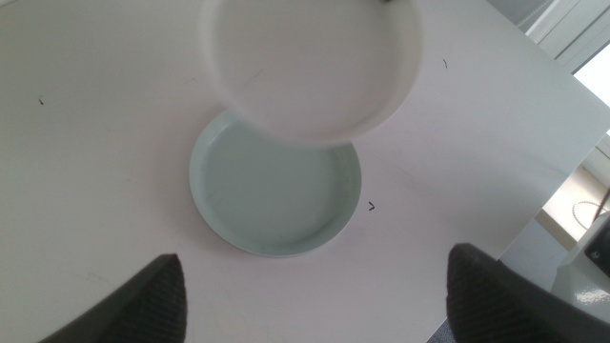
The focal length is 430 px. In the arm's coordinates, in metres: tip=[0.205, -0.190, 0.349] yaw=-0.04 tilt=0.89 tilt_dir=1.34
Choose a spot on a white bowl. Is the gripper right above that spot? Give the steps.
White bowl: pixel (310, 66)
Spot straight below the gripper: below the picture
Gap right in the picture ≈ 0.039 m
Gap up in the picture ≈ 0.229 m
Picture right, in the arm's axes = (cos(yaw), sin(yaw)) = (cos(-0.04), sin(-0.04)) = (0.999, -0.040)
Picture up, in the arm's axes = (-sin(yaw), cos(yaw)) = (0.040, 0.999)
Move = gap right × picture right + gap up × picture up = 0.039 × (0.999, -0.040) + 0.229 × (0.040, 0.999) = (0.048, 0.227) m
Target = tip + move = (0.205, -0.190) + (0.048, 0.227) = (0.253, 0.037) m
Distance to move = √(0.048² + 0.227²) = 0.232 m
Lined up (within 0.02 m)? 0.232 ≥ 0.02, so no
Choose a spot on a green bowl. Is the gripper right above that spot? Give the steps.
Green bowl: pixel (276, 191)
Spot straight below the gripper: below the picture
Gap right in the picture ≈ 0.035 m
Gap up in the picture ≈ 0.187 m
Picture right, in the arm's axes = (cos(yaw), sin(yaw)) = (cos(-0.04), sin(-0.04)) = (0.999, -0.040)
Picture up, in the arm's axes = (-sin(yaw), cos(yaw)) = (0.040, 0.999)
Move = gap right × picture right + gap up × picture up = 0.035 × (0.999, -0.040) + 0.187 × (0.040, 0.999) = (0.042, 0.185) m
Target = tip + move = (0.205, -0.190) + (0.042, 0.185) = (0.247, -0.005) m
Distance to move = √(0.042² + 0.185²) = 0.190 m
Lined up (within 0.02 m)? 0.190 ≥ 0.02, so no
